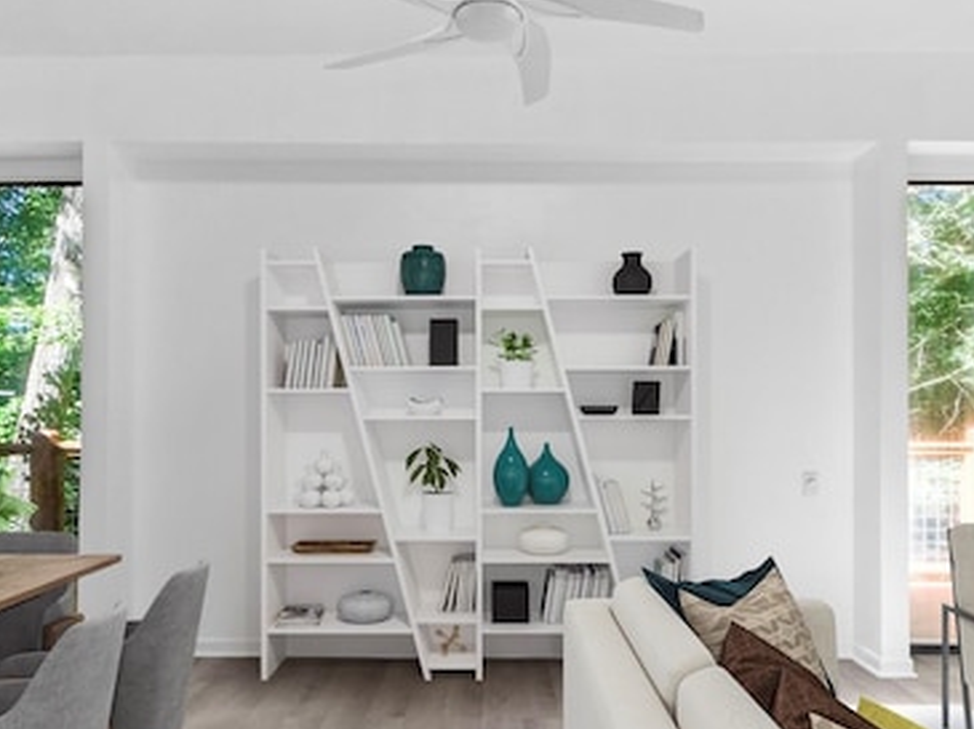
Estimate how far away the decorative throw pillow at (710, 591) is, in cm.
263.5
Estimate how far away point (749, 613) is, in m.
2.398
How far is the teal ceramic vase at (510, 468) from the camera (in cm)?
491.8
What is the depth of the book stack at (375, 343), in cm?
494.5
